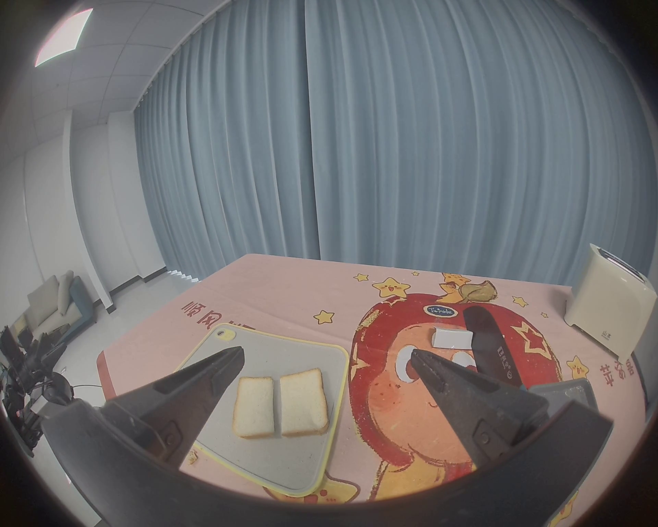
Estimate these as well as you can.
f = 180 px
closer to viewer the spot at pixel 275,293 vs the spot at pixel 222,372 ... The spot at pixel 222,372.
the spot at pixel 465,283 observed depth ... 36.7 cm.
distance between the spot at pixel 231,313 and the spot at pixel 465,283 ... 54.0 cm.
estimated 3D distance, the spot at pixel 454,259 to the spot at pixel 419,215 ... 30.6 cm.
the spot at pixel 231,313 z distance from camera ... 34.1 cm.
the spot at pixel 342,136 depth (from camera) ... 78.8 cm.
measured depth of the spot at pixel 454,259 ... 82.7 cm.
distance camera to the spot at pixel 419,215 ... 82.2 cm.
